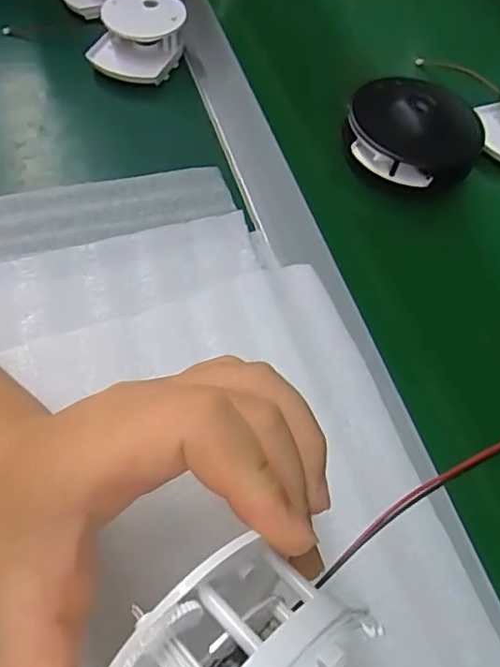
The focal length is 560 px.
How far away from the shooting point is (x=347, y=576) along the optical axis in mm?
248

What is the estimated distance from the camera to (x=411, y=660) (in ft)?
0.758

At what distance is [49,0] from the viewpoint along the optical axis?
1.591 feet

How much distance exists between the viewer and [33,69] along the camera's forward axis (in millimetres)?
447

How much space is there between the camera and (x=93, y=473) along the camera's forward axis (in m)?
0.143

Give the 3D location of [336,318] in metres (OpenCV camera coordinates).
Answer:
(0.052, -0.009, 0.334)

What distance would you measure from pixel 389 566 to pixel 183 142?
30.5 cm

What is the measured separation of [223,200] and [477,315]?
49.1 centimetres

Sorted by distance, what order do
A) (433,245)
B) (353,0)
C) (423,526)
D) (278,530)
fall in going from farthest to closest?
(353,0), (433,245), (423,526), (278,530)

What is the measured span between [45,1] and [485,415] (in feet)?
2.266

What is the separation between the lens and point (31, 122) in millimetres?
413

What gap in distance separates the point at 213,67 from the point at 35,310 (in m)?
0.268

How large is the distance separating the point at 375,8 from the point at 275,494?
138.1 centimetres

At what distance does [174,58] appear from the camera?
0.451 meters

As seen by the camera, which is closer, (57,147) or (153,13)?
(57,147)

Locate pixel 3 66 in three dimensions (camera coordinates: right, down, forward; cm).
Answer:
(-19.6, -21.3, 45.2)

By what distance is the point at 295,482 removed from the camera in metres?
0.154

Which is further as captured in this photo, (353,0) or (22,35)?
(353,0)

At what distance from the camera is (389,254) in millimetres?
730

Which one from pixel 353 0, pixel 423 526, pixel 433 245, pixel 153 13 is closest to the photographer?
pixel 423 526

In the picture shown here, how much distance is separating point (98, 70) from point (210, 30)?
0.110m

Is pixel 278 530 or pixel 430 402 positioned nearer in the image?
pixel 278 530

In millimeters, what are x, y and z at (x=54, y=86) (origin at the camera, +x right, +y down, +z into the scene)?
(-149, -189, 435)
